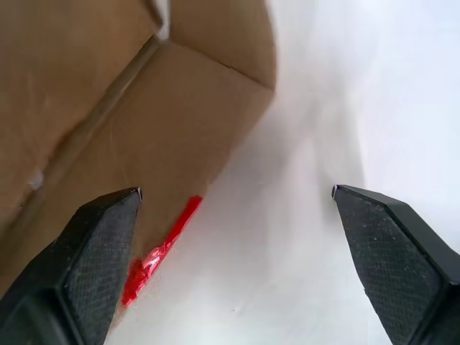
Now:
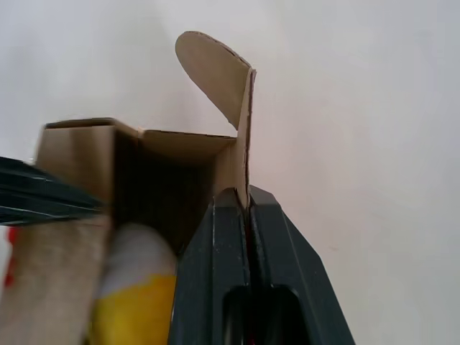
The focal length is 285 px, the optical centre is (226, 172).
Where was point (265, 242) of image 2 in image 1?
on the gripper
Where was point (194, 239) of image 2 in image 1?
on the gripper
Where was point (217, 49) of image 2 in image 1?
moved
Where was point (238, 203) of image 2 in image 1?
on the gripper
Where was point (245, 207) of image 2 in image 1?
on the gripper
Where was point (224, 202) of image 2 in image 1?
on the gripper
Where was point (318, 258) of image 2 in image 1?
on the gripper
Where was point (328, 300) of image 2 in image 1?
on the gripper
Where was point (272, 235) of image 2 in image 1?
on the gripper
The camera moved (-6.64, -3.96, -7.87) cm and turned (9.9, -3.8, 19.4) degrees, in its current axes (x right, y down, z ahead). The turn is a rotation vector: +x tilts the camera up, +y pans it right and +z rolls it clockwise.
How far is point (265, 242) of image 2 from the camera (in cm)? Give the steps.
Same point in image 1: it moves with the camera, so can't triangulate
Depth by eye ≈ 6.3 cm
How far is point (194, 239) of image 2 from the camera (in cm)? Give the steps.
Same point in image 1: it moves with the camera, so can't triangulate
Depth by eye ≈ 6.5 cm
